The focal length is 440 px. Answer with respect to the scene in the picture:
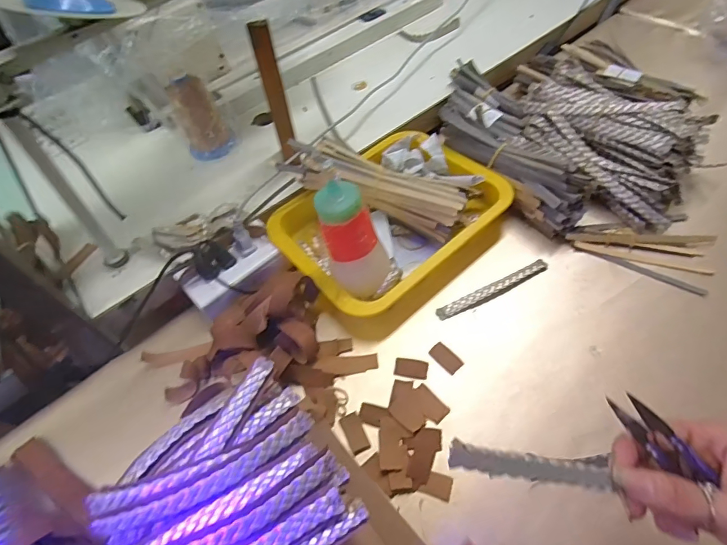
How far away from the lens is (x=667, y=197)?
20.56 inches

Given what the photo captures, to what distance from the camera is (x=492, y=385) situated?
1.381 ft

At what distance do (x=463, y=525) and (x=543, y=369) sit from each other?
161mm

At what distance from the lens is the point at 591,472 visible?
248 mm

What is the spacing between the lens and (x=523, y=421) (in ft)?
1.320

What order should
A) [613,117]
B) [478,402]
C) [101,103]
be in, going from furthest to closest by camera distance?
[101,103] > [613,117] > [478,402]

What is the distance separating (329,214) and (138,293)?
0.259 meters

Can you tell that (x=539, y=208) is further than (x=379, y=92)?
No

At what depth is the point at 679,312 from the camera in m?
0.450

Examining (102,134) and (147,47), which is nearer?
(147,47)

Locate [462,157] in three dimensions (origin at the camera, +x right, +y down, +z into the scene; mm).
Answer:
(126, -146, 556)

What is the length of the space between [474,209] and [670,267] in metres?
0.218

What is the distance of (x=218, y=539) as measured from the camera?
251 mm

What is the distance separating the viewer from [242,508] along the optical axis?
264 mm

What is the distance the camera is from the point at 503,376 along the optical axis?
0.425 meters

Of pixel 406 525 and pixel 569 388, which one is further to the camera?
pixel 569 388

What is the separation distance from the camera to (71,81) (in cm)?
70.0

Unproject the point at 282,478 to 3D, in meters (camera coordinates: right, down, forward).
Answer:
(-0.051, 0.130, 0.276)

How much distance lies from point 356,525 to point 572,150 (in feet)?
1.543

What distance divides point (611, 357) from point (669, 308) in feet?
0.288

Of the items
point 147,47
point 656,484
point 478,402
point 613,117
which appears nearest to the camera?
point 656,484

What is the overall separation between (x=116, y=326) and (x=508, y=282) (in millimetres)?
440

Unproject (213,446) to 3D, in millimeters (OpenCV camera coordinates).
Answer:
(-97, 113, 283)
